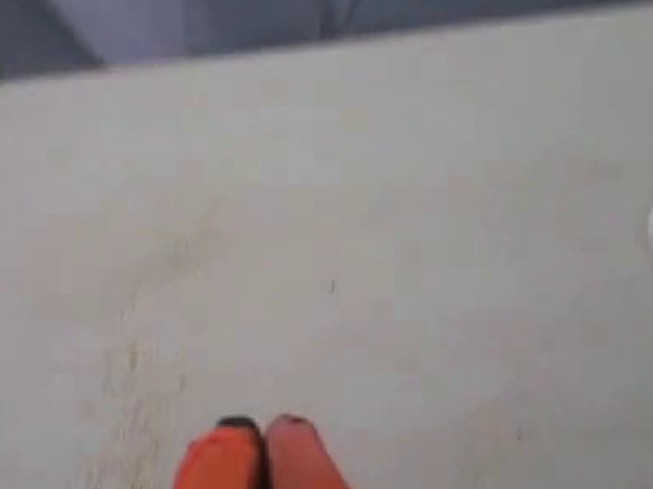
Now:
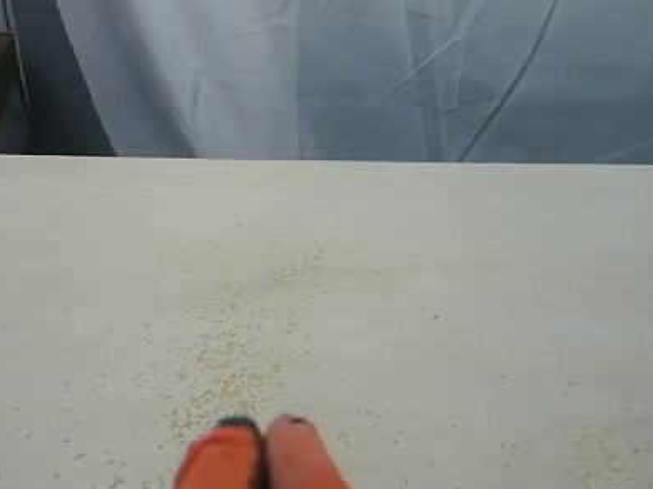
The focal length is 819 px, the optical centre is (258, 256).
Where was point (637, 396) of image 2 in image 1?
[525, 364]
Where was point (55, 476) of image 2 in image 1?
out of view
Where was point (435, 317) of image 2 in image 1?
[334, 287]
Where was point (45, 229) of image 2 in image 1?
out of view
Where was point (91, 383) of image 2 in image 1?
[1, 429]
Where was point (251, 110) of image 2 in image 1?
out of view
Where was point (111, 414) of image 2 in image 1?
[27, 468]
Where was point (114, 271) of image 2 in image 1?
[3, 268]
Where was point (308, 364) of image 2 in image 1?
[213, 371]
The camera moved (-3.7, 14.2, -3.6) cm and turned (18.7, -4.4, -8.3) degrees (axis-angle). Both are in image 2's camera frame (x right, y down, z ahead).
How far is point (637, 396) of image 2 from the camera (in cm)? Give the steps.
Same point in image 1: (525, 364)
Lens distortion: small
Corrected for the turn = (525, 364) rotated by (-18.7, 4.4, 8.3) degrees = (590, 717)
Parallax in y = 717 - 396 = 321 px
Pixels from centre = 717 - 256 = 461 px
Depth = (focal length × move down - pixels from centre × move ahead) / parallax = (819 × 14.2 - 461 × (-3.6)) / 321 = (11629.8 - (-1659.6)) / 321 = 13289.4 / 321 = 41.4 cm
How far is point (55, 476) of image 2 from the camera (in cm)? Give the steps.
Same point in image 1: out of view, so can't triangulate
Depth by eye ≈ 37.2 cm
